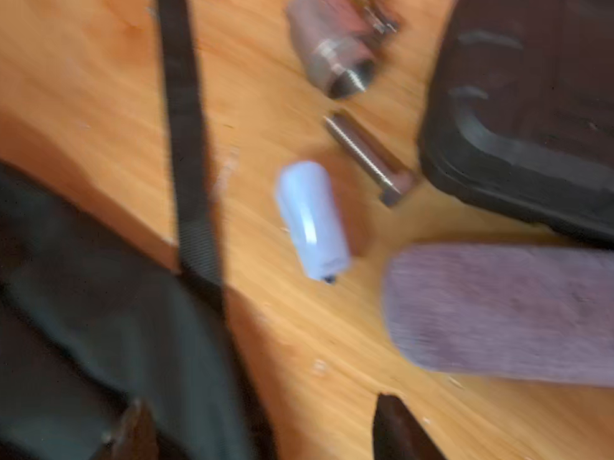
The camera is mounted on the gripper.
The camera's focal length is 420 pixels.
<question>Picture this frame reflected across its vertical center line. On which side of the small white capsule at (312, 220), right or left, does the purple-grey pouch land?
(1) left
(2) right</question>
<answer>1</answer>
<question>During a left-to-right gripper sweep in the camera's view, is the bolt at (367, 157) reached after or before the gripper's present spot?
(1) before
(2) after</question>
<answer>2</answer>
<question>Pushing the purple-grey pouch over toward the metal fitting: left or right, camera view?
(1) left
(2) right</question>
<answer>1</answer>
